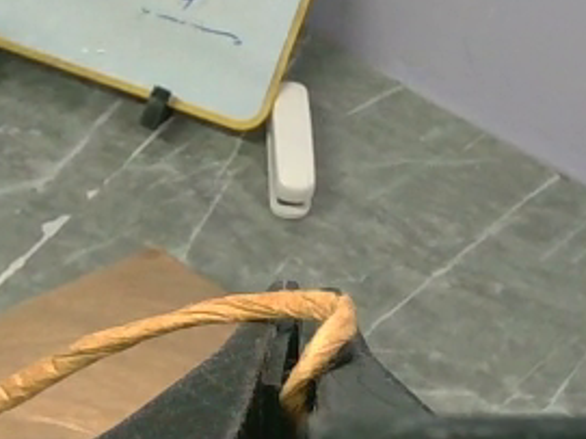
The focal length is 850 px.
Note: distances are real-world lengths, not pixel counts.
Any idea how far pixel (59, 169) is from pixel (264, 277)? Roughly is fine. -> 17 cm
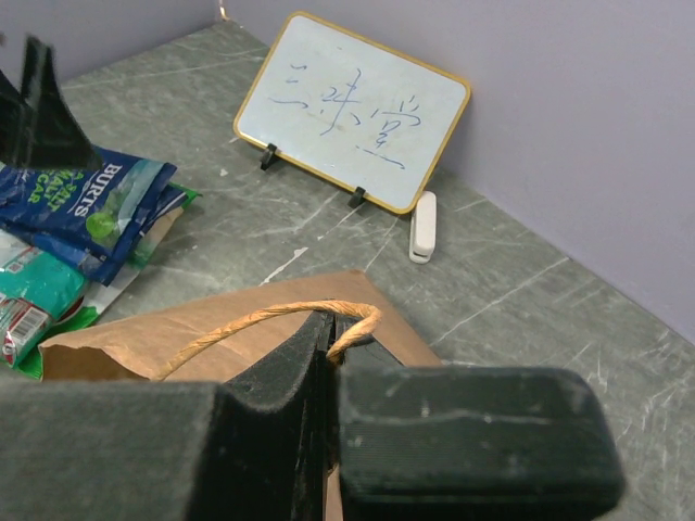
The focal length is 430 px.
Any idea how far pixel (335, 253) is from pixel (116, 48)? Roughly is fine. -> 57 cm
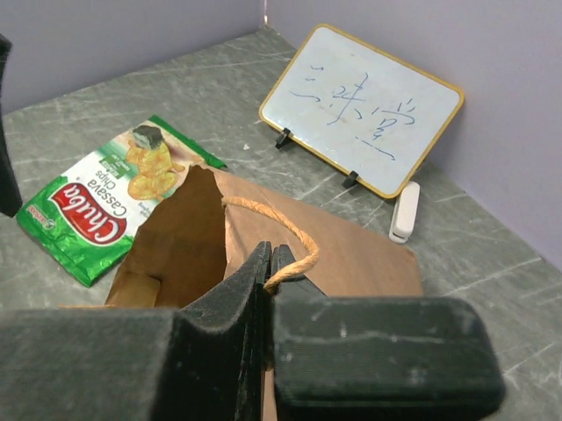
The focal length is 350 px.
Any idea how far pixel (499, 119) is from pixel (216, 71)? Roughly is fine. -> 56 cm
